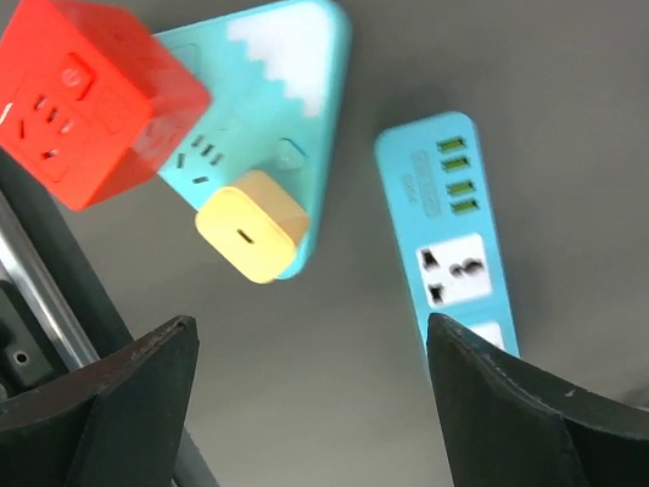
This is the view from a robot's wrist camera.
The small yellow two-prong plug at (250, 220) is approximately 4.3 cm in width.
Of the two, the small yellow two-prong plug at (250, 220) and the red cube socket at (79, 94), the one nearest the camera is the red cube socket.
